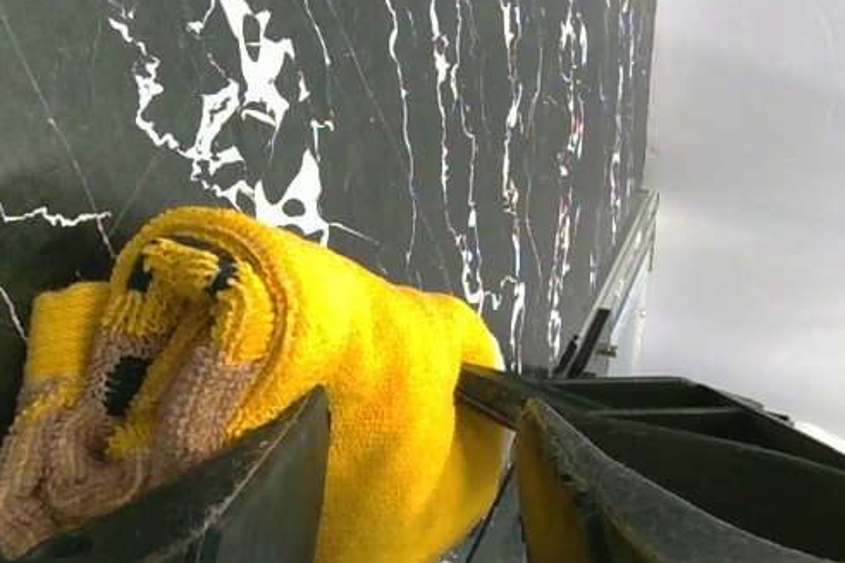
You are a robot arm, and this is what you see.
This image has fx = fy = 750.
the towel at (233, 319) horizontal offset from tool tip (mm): left: 28
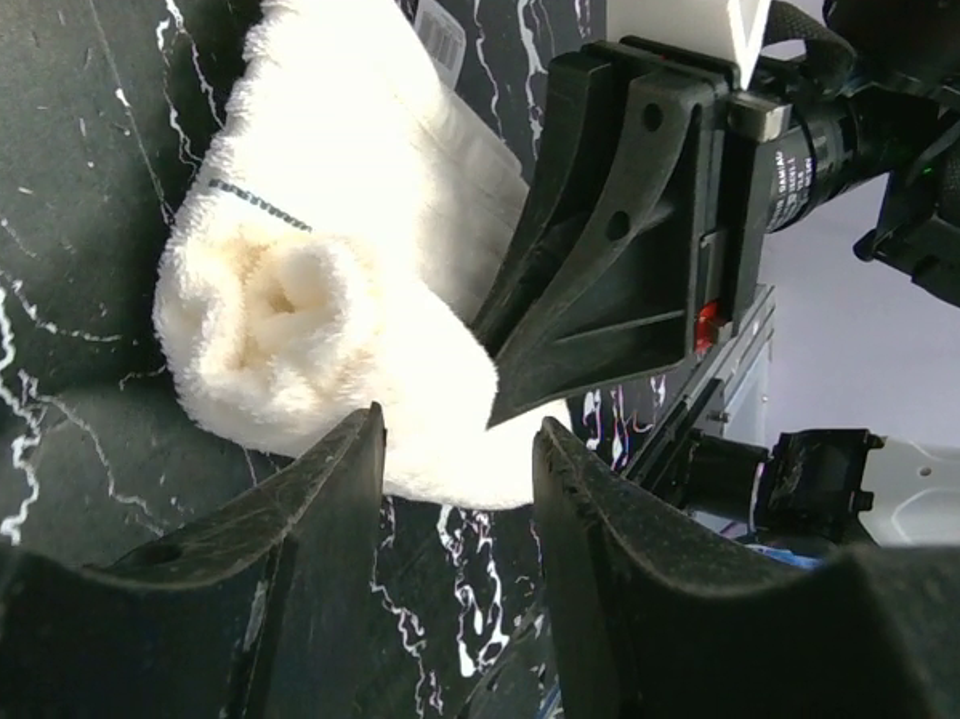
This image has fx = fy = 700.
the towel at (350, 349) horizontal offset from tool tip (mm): left: 26
